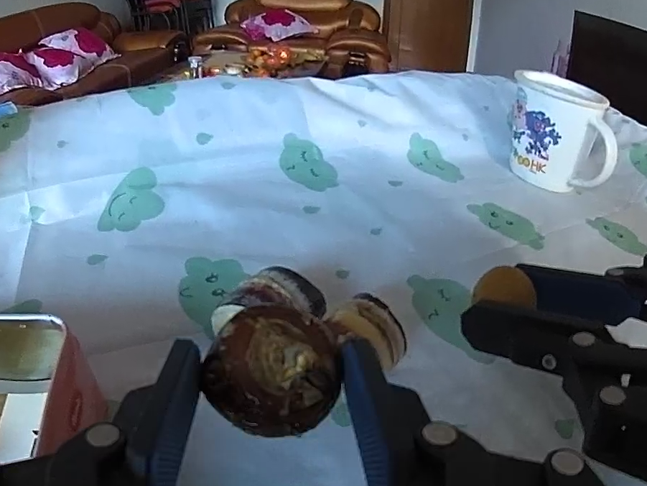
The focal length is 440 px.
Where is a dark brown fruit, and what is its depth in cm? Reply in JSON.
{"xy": [269, 376], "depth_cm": 10.9}
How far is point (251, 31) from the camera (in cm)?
318.2
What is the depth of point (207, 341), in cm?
20.7
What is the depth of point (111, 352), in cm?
19.9
